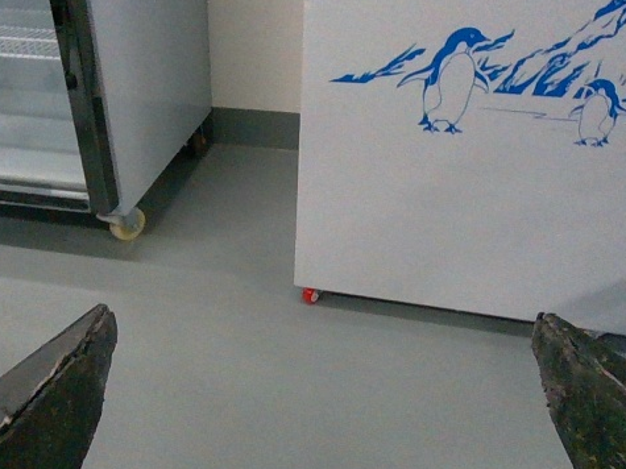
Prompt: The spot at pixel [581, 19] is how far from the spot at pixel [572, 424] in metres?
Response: about 0.566 m

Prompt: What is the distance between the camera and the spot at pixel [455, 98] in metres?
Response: about 0.610 m

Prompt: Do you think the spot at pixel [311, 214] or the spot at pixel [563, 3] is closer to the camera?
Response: the spot at pixel [563, 3]

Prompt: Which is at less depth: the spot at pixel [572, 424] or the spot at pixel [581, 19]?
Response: the spot at pixel [572, 424]

